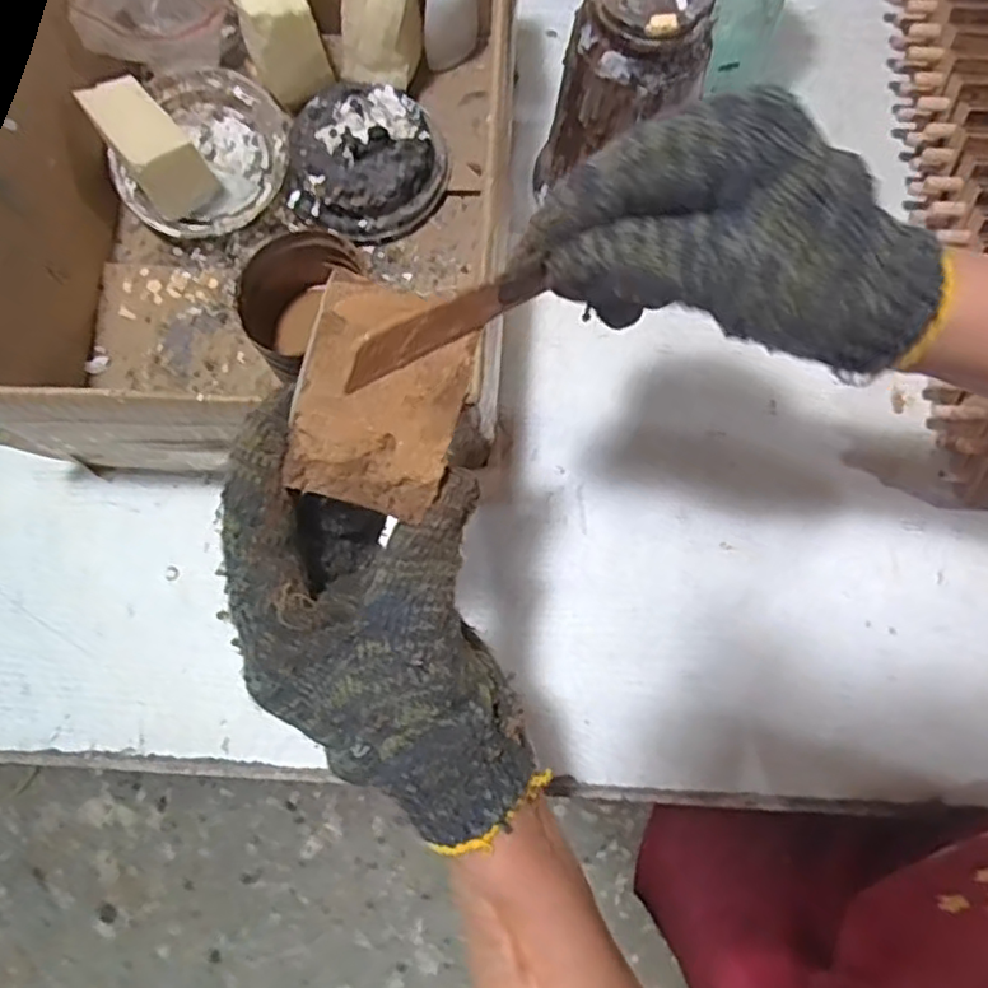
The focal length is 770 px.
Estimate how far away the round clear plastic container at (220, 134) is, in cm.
47.4
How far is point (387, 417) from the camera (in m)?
0.241
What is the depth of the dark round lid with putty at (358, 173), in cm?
47.0
